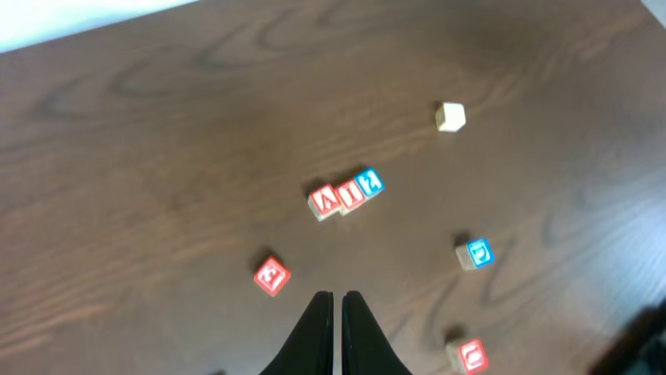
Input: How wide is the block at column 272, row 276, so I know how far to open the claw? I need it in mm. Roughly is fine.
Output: around 32 millimetres
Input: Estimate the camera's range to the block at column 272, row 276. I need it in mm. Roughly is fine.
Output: around 371 millimetres
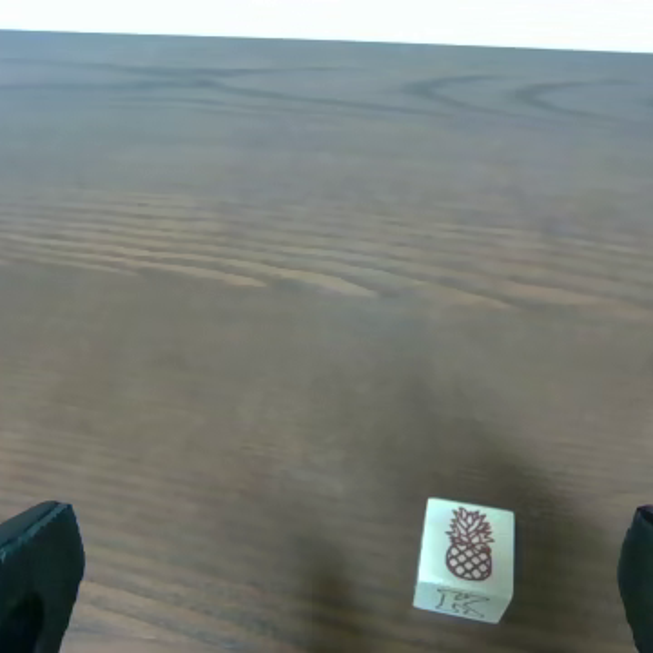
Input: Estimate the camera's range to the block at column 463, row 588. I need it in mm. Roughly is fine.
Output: around 187 millimetres
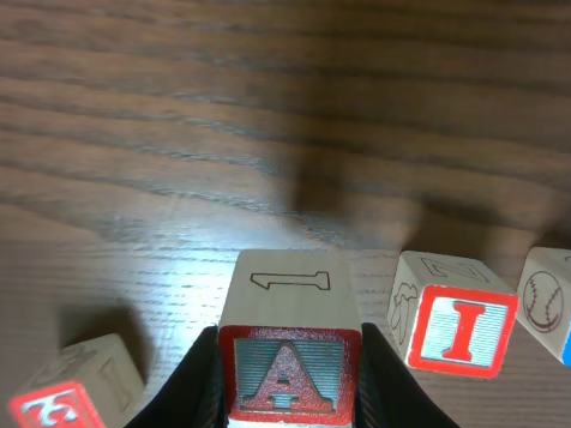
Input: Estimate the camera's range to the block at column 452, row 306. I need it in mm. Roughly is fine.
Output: around 117 millimetres
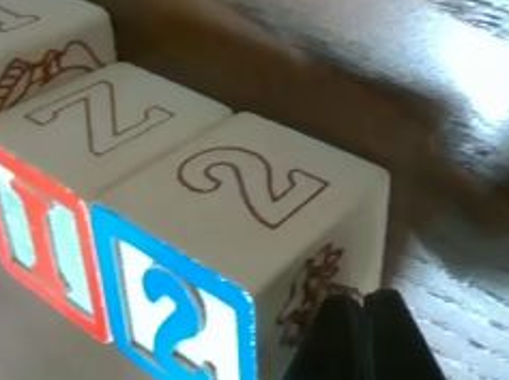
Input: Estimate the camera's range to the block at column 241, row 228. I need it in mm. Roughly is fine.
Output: around 87 millimetres
